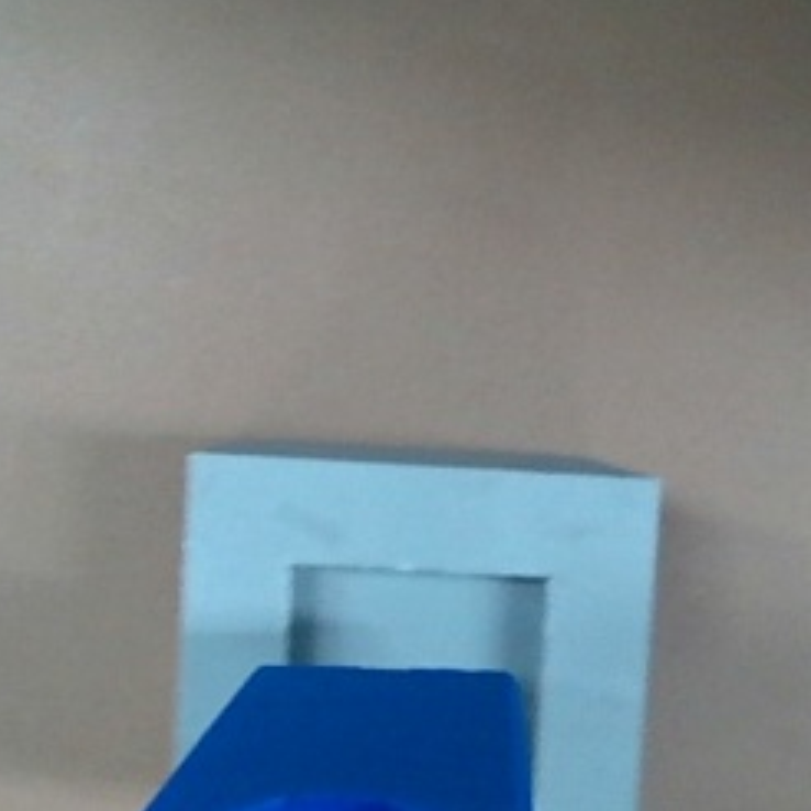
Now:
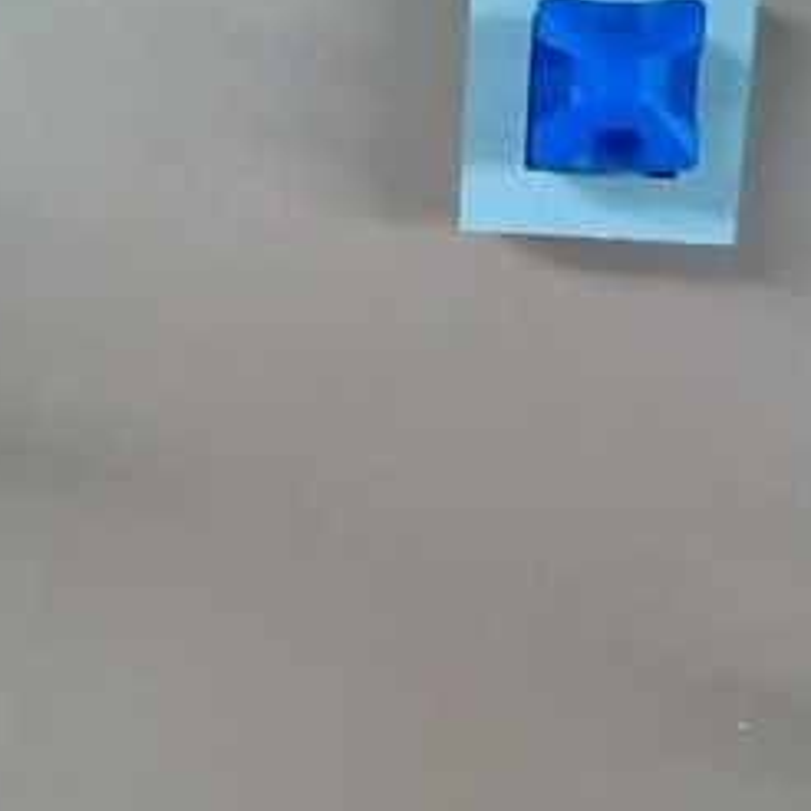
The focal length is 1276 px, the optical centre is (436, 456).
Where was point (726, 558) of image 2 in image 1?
out of view
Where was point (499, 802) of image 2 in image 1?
out of view
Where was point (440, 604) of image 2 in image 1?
out of view
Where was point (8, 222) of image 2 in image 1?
out of view
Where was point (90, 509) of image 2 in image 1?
out of view
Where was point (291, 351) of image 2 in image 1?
out of view
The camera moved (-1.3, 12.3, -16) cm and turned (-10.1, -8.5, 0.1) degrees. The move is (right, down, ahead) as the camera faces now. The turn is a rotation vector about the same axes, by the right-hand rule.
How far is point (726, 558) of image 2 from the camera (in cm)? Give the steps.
Match in image 1: out of view, so can't triangulate
Estimated depth ~ 51.9 cm
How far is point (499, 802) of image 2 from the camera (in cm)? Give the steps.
Match in image 1: out of view, so can't triangulate
Estimated depth ~ 55.2 cm
